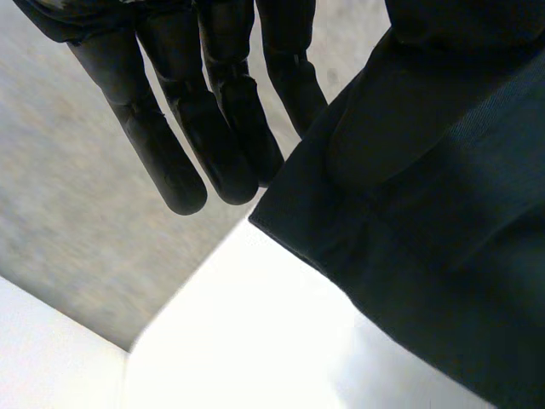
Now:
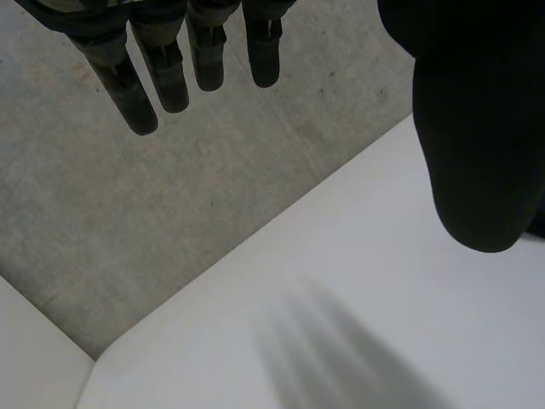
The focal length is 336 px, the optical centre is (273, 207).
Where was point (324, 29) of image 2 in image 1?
out of view
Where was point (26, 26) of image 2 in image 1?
out of view
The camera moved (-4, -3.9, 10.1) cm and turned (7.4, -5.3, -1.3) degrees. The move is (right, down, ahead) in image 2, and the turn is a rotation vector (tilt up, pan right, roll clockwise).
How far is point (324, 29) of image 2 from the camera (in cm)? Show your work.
Match in image 1: out of view, so can't triangulate
Depth by eye ≈ 64.4 cm
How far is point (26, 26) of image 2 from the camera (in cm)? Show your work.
Match in image 1: out of view, so can't triangulate
Depth by eye ≈ 52.0 cm
